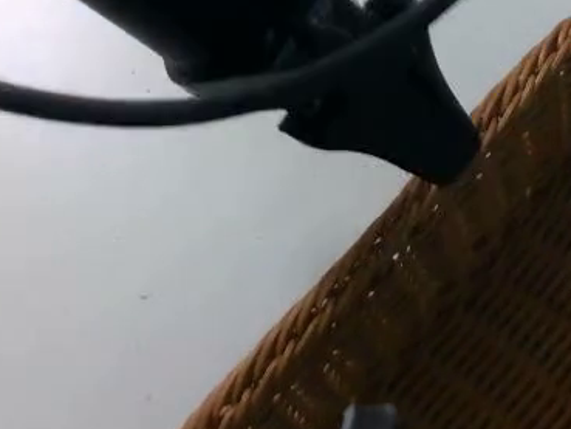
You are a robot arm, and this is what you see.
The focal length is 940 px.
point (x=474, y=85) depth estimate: 18.0 inches
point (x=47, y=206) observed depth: 17.7 inches
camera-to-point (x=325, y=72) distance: 10.8 inches
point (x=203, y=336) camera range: 16.4 inches
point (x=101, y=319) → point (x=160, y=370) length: 1.4 inches
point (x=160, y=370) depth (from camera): 16.2 inches
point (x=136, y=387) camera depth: 16.1 inches
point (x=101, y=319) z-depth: 16.7 inches
